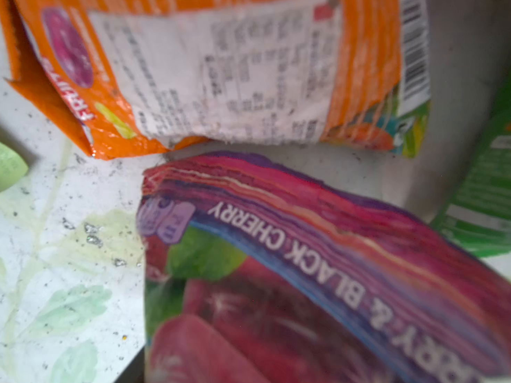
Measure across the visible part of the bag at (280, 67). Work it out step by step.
True span ≈ 12.5 cm
Edge pixels: (11, 67), (427, 67)
Apparent span = 427 - 11 = 416 px
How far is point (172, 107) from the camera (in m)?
0.063
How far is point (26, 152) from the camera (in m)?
0.103
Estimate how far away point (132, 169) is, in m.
0.107
